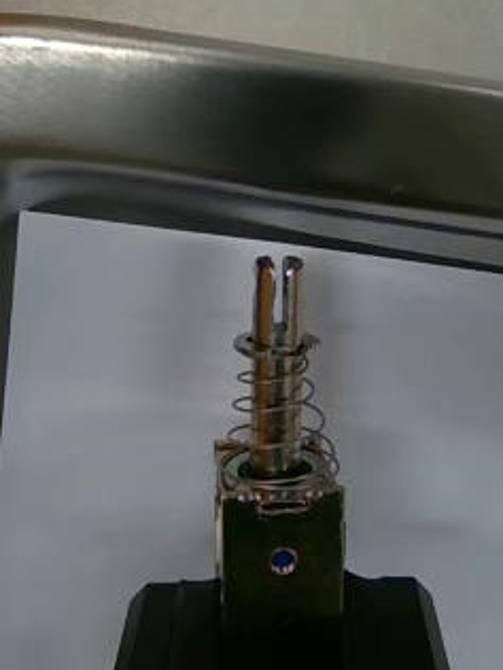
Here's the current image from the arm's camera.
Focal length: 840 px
What's the distance to point (425, 314) from the camera position?
=> Roughly 109 millimeters.
Estimate the distance from the camera to point (332, 49).
=> Roughly 97 millimeters.
Based on this photo, what's the distance between point (39, 9) and point (247, 300)?
=> Roughly 43 millimeters.
is the camera less than 50 millimeters away from point (442, 121)
=> No.
Depth comparison between point (247, 300) and point (194, 104): which is farther?
=> Point (247, 300).
